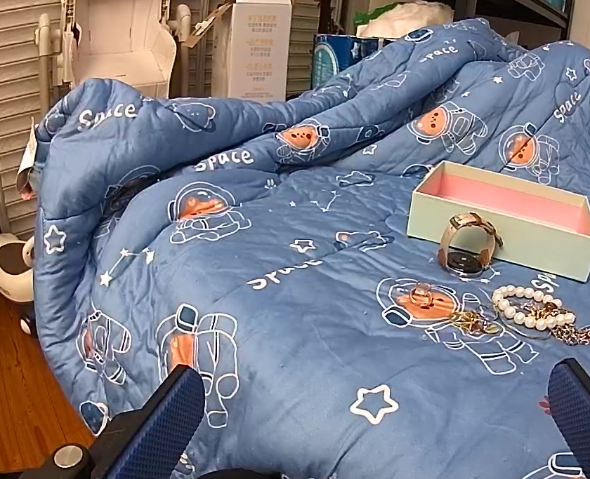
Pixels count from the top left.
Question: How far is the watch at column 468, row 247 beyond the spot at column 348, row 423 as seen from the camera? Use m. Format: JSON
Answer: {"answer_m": 0.191}

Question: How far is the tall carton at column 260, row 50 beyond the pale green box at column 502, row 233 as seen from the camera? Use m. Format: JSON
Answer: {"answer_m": 0.381}

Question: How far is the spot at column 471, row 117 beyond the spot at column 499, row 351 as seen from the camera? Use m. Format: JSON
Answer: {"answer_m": 0.304}

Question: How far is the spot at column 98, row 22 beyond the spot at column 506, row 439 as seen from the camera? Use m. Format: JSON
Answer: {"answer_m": 1.047}

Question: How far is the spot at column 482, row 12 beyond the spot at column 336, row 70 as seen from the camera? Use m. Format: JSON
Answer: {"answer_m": 0.568}

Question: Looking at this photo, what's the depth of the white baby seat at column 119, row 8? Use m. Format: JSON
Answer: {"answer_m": 1.273}

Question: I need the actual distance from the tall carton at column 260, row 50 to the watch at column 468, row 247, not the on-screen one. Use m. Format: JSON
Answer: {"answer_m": 0.571}

